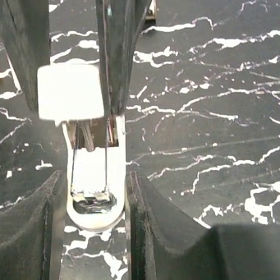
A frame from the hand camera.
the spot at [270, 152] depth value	308 millimetres
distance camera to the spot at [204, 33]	383 millimetres
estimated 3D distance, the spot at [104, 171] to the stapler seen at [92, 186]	9 millimetres
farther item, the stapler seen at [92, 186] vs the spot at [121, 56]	the stapler seen at [92, 186]
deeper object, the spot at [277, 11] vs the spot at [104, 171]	the spot at [277, 11]
